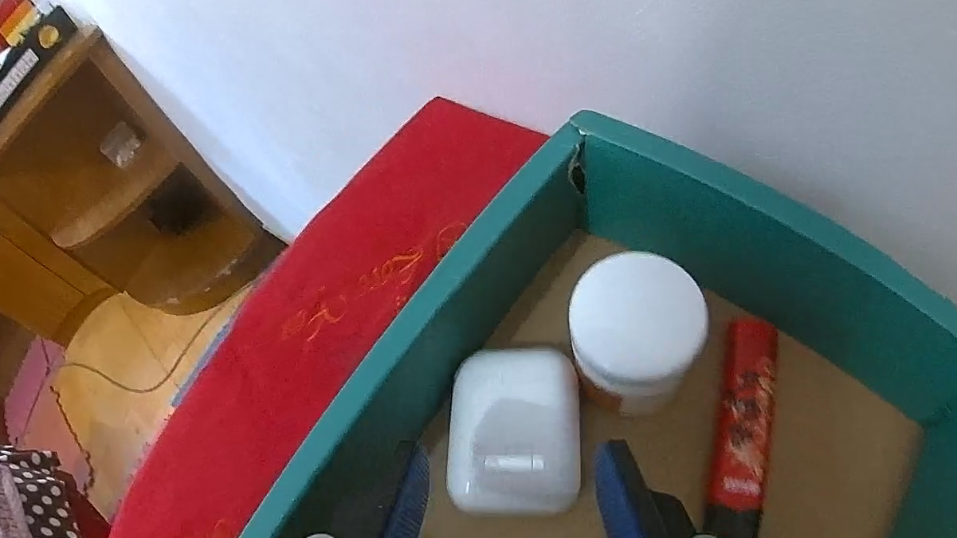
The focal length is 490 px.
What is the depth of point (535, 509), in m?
0.15
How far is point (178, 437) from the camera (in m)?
0.20
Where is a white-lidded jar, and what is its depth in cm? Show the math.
Pixel: (638, 315)
Edges: (572, 293), (689, 367)
Size in the image = √((689 - 572)² + (367 - 293)²) = 138 px
Physical size ≈ 4.0 cm
Distance = focal length × physical size / size in the image = 490 × 4.0 / 138 = 14.2 cm
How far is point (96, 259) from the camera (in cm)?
100.2
